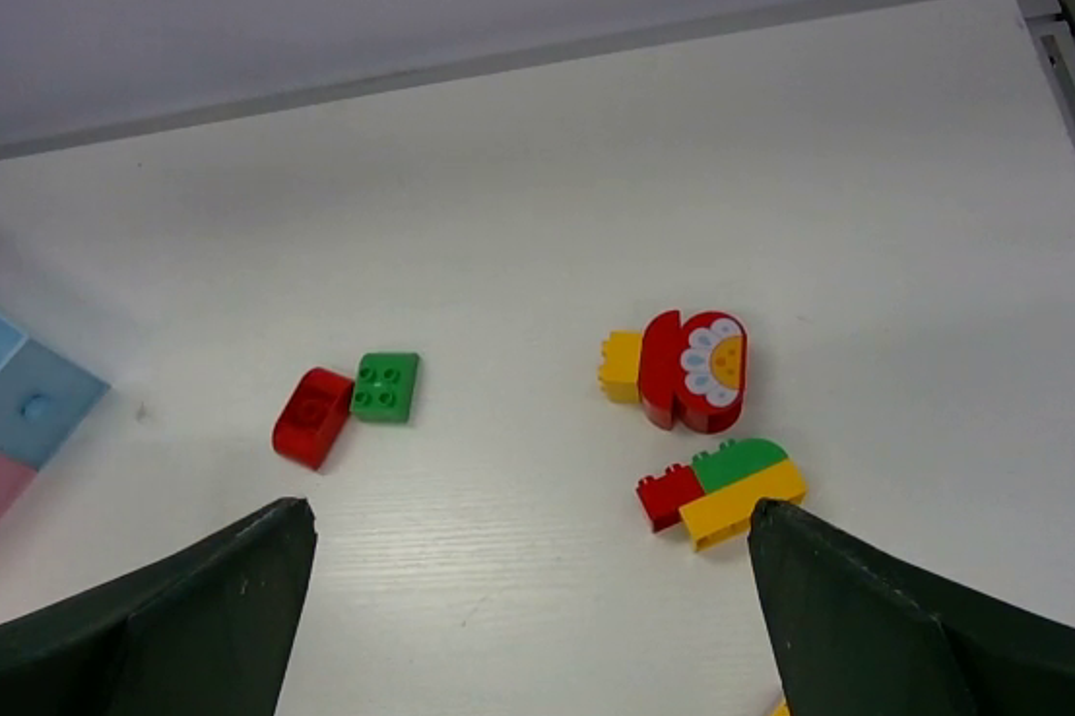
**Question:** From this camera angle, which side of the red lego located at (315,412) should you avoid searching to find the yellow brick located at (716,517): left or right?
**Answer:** Left.

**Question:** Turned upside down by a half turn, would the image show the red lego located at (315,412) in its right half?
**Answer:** Yes.

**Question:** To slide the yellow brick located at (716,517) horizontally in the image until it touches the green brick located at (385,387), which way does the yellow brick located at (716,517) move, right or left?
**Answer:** Left.

